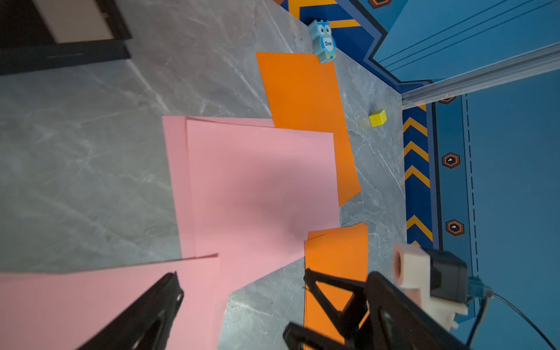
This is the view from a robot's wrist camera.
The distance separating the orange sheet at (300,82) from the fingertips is 34 centimeters.
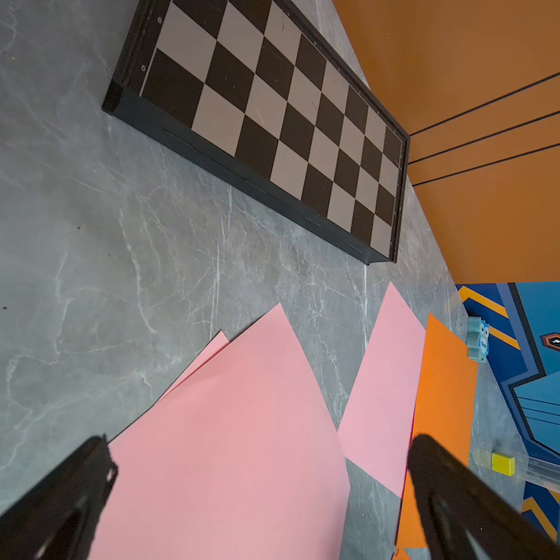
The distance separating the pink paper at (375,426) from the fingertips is 34 centimeters.
